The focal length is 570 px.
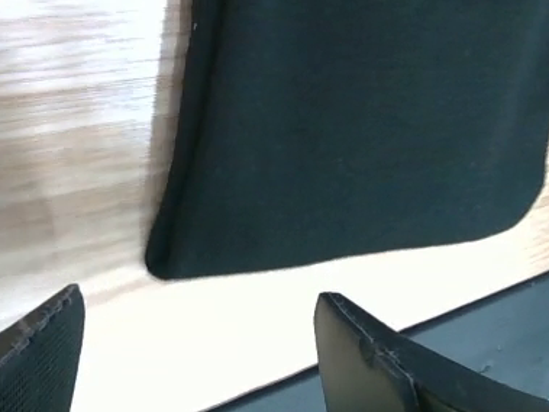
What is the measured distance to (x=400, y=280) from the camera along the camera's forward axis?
248mm

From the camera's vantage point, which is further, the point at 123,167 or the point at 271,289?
the point at 271,289

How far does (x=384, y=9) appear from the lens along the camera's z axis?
0.182 m

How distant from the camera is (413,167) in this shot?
21.7cm

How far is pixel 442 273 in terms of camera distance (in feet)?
0.867

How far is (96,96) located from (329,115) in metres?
0.076

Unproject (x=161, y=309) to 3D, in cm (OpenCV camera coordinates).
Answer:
(-3.7, 3.4, 18.0)

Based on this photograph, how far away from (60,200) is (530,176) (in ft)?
0.673

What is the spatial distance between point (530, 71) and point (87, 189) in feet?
0.587

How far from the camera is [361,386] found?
10.9 cm

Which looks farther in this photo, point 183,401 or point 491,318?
point 491,318

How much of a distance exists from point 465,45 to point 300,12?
2.91 inches

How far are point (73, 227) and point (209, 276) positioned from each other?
0.050 meters

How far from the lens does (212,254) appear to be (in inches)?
7.09

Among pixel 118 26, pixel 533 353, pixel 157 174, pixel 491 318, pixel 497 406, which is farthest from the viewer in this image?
pixel 533 353

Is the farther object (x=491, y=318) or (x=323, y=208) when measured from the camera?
(x=491, y=318)

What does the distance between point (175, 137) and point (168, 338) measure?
0.229 feet

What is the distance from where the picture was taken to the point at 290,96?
0.174 meters

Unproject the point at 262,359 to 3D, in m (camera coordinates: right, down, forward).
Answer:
(-0.005, 0.059, 0.218)

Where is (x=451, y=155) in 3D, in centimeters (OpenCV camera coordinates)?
(6.7, -1.9, 22.6)

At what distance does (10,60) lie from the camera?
0.128 metres

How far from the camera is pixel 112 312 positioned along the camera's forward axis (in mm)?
170

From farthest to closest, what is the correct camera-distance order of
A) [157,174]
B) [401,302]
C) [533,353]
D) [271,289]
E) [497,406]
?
[533,353] > [401,302] > [271,289] > [157,174] > [497,406]
